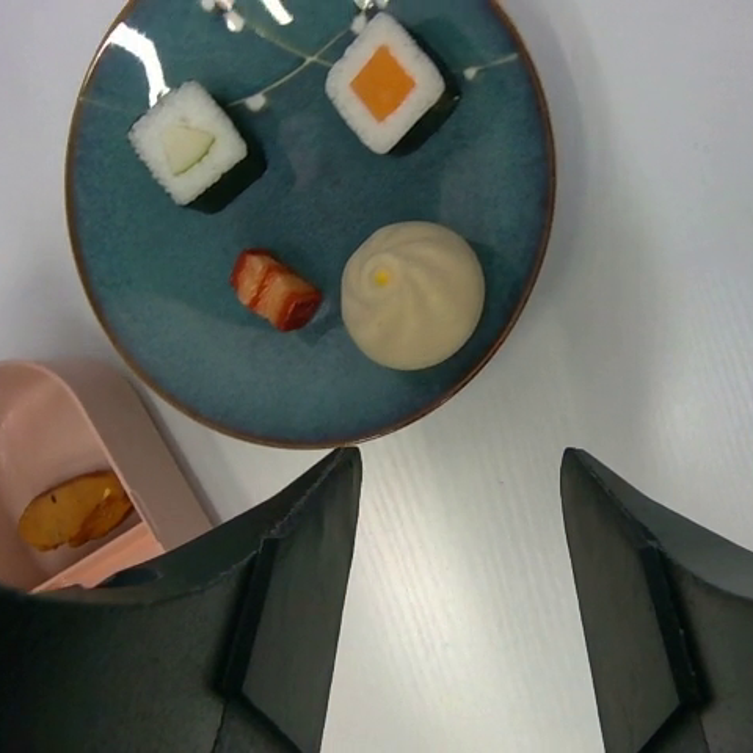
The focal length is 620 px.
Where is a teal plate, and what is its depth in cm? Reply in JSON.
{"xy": [146, 338], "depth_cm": 27.3}
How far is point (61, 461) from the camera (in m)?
0.313
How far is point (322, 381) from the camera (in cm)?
26.7
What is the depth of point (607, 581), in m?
0.105
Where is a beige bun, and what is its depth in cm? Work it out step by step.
Location: (413, 294)
Endpoints: (412, 221), (412, 369)
Size in pixels = 369 - 221 = 148 px
Actual size ≈ 5.6 cm
Distance from the camera = focal length * actual size / size in pixels = 620 * 5.6 / 148 = 23.5 cm
